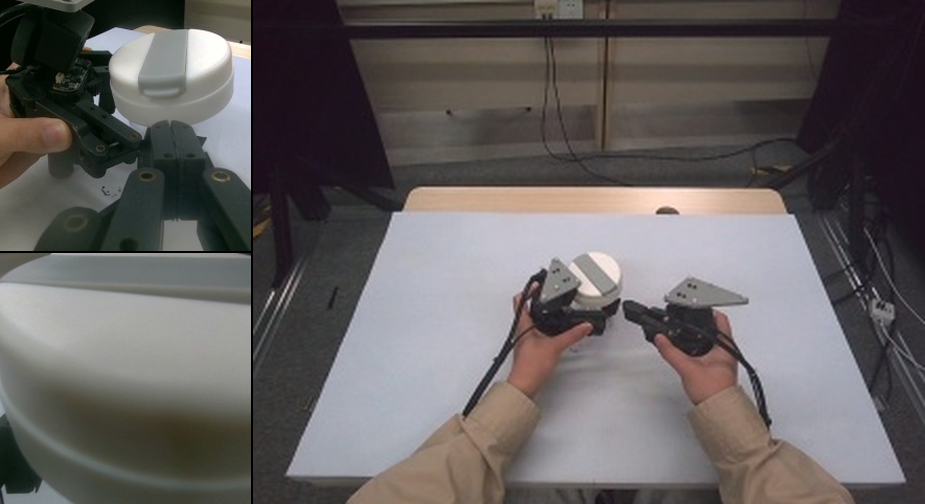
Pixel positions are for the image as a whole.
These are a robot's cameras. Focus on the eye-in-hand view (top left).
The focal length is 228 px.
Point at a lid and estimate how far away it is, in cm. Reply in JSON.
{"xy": [171, 73], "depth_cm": 12.0}
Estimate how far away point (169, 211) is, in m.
0.083
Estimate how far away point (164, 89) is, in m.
0.121
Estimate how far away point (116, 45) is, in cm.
47.3
